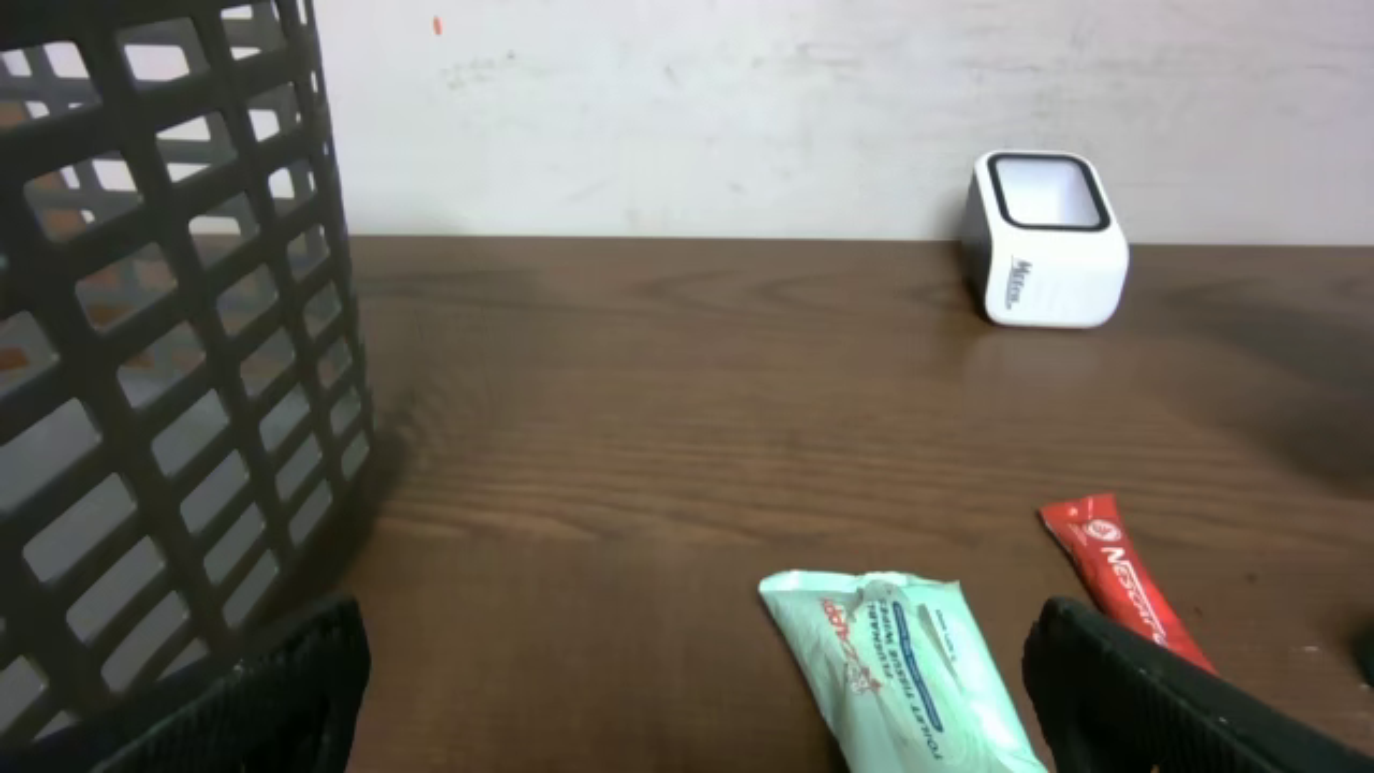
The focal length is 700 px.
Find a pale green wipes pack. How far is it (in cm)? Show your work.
Position in the image: (902, 666)
Endpoints: (821, 712), (981, 640)
Size in pixels = √((981 − 821)² + (712 − 640)²) = 175 px
True size ≈ 6.4 cm
Distance from the camera = focal length × true size / size in pixels = 700 × 6.4 / 175 = 25.6 cm
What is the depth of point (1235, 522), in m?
0.328
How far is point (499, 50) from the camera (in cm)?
52.4
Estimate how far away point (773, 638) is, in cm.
27.6
